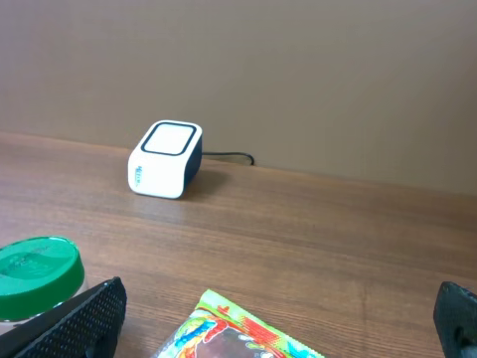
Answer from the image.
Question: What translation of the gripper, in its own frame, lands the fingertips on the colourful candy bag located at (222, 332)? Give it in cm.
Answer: left: 4.6 centimeters, down: 14.2 centimeters and forward: 10.5 centimeters

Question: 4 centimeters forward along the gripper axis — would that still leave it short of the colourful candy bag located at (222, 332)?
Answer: yes

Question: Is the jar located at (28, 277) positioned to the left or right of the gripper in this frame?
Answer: left

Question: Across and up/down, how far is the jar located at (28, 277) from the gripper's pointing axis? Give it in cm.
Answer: left: 17.6 centimeters and down: 8.4 centimeters

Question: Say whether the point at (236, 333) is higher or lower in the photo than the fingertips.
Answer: lower

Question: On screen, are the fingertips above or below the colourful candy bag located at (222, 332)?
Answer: above

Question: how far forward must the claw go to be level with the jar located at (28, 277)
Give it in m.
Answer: roughly 0.100 meters

